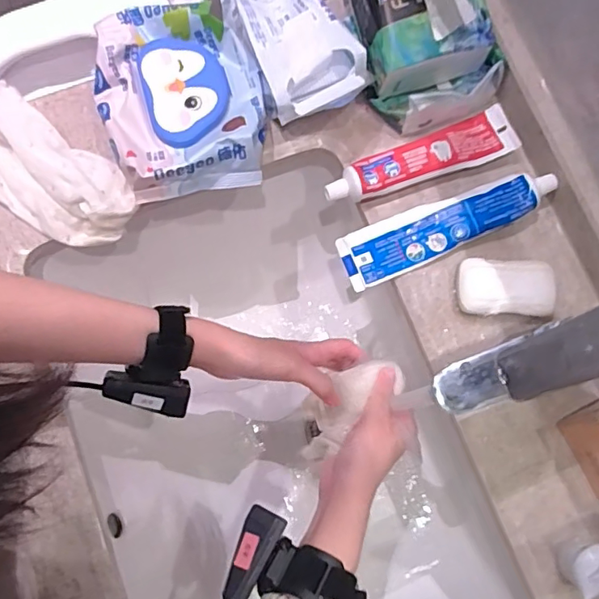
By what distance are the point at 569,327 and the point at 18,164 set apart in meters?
0.470

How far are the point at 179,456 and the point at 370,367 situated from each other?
0.247 m

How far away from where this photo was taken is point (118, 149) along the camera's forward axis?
0.444 metres

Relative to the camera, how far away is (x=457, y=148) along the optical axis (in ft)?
1.606

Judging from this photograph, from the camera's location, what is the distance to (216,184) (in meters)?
0.455

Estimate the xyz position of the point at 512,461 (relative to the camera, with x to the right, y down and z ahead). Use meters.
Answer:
(0.179, 0.137, 0.439)

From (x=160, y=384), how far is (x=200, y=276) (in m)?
0.204

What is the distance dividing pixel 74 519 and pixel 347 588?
0.742 feet

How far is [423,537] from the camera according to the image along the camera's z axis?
0.576 metres

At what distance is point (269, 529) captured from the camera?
1.252 feet

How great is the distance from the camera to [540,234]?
19.17 inches

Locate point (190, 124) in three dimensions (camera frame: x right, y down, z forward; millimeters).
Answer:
(-94, -149, 451)

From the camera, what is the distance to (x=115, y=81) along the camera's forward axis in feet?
1.546

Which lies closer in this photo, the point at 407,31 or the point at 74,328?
the point at 74,328

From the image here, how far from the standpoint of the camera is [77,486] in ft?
1.379

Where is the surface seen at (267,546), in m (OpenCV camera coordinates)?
(-0.024, 0.183, 0.376)

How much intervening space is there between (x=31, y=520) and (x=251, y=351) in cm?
22.9

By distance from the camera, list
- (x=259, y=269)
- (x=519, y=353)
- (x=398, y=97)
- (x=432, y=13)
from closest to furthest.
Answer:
1. (x=519, y=353)
2. (x=432, y=13)
3. (x=398, y=97)
4. (x=259, y=269)

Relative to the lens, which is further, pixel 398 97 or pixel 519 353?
pixel 398 97

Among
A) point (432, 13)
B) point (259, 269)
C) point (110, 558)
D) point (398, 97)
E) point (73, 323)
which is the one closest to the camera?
point (73, 323)

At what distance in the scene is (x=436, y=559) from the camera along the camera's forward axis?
559 mm

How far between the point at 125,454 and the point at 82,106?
13.48 inches

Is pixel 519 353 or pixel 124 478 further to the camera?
pixel 124 478
